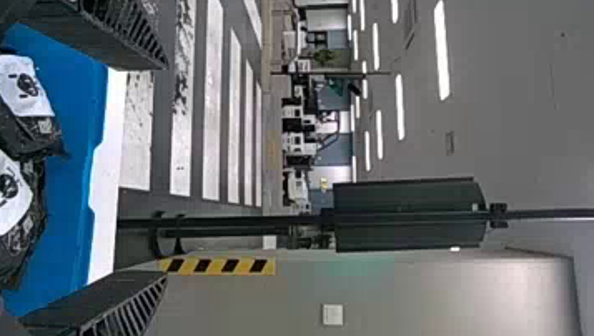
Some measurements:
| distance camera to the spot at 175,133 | 9.1 ft. |
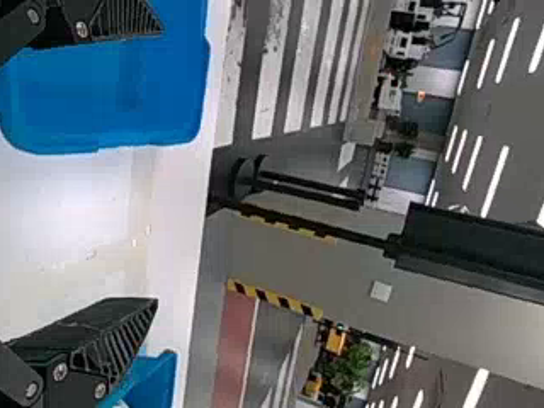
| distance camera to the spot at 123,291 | 1.7 ft. |
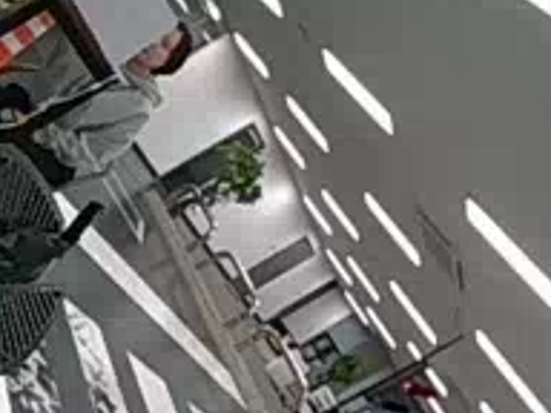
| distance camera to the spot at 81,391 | 9.3 ft. |
